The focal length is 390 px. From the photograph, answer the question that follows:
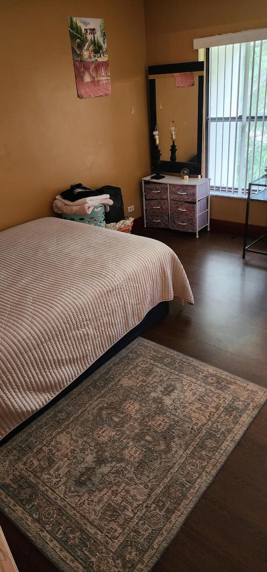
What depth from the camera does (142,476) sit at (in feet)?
5.73

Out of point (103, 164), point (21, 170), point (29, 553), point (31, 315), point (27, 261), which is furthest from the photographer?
point (103, 164)

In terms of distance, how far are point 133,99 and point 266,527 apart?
411 cm

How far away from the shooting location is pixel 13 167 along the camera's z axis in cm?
326

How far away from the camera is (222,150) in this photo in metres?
4.14

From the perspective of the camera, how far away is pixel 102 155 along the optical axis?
4.08 m

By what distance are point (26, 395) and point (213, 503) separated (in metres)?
0.97

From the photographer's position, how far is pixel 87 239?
2.90 m

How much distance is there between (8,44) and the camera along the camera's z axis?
299cm

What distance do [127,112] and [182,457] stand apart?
3.65 metres

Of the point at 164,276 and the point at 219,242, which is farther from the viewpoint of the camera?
the point at 219,242

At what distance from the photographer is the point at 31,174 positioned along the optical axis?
11.2ft

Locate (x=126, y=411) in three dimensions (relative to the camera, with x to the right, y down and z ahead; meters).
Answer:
(-0.04, 0.68, 2.10)

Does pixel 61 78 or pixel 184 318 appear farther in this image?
pixel 61 78

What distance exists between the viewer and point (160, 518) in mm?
1573

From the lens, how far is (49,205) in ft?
12.1

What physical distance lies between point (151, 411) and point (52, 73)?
2942 millimetres

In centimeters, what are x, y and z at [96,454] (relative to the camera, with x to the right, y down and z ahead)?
(-18, 81, 187)

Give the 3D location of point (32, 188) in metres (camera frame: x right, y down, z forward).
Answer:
(-0.90, -0.88, 3.48)

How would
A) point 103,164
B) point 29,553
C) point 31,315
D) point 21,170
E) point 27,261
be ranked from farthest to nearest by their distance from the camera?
point 103,164 → point 21,170 → point 27,261 → point 31,315 → point 29,553

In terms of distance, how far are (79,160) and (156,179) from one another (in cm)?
102

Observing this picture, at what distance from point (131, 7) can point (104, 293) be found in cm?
340

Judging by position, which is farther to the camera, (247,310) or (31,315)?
(247,310)
